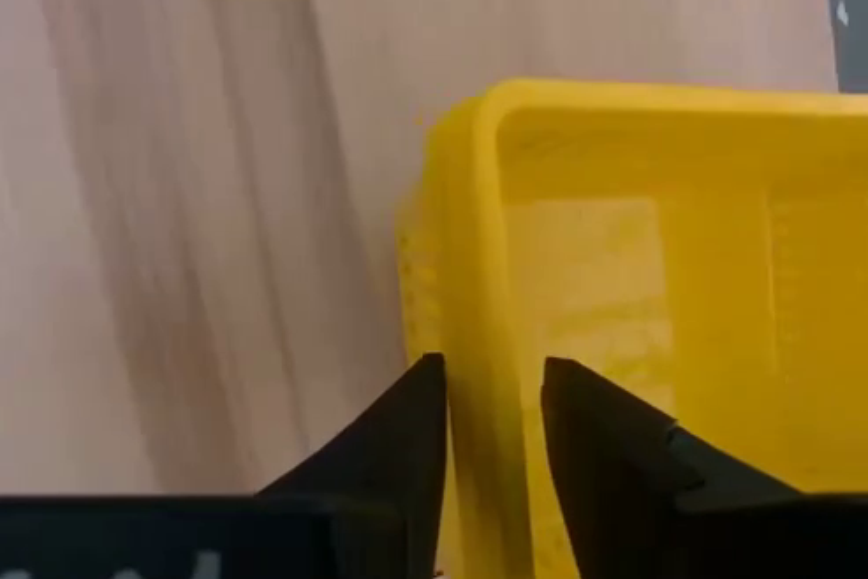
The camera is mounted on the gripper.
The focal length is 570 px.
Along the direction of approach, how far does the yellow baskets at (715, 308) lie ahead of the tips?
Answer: The yellow baskets at (715, 308) is 3.8 inches ahead.
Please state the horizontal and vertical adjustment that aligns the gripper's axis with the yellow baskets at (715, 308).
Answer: Go 3.5 inches to the right and 1.2 inches down.
